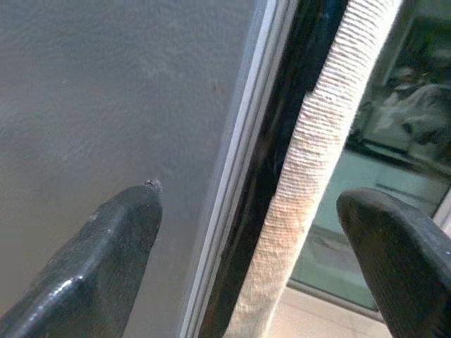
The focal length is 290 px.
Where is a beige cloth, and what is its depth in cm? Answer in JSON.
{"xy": [328, 109], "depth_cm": 9.2}
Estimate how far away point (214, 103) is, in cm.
10.4
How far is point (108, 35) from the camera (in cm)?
10.4
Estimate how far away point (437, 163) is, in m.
1.056
